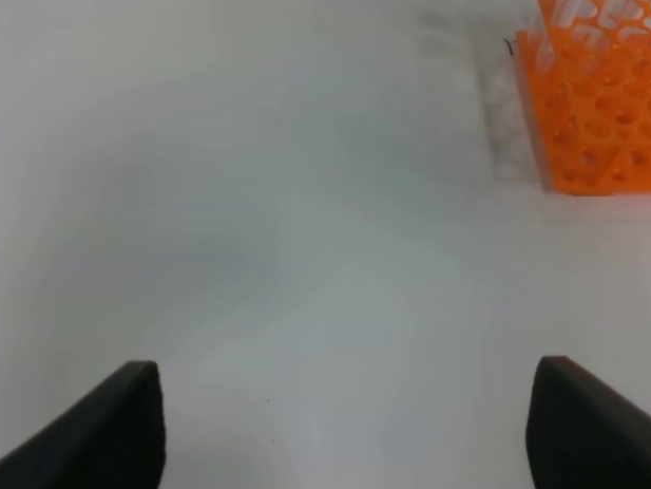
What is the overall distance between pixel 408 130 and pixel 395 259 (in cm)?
12.6

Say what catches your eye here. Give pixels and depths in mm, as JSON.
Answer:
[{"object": "rack", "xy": [594, 109], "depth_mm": 443}]

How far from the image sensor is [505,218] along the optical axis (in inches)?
17.74

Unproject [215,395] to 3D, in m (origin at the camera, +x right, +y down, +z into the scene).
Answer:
(-0.062, 0.085, 0.361)

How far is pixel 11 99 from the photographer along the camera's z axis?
1.632ft

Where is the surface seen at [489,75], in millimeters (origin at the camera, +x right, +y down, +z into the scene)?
(139, -144, 547)

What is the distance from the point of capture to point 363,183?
1.522 feet

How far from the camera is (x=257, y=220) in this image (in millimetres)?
438

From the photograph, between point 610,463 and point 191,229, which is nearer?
point 610,463

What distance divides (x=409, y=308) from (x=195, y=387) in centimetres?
13.8

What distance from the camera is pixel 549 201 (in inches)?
18.22

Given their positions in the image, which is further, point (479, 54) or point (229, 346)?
point (479, 54)

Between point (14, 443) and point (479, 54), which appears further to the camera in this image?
point (479, 54)

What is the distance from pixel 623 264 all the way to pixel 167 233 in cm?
30.6

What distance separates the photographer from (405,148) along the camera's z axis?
0.488 m

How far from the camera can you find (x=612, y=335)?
15.70 inches

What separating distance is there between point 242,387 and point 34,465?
0.284 metres

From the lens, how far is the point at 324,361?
377 millimetres
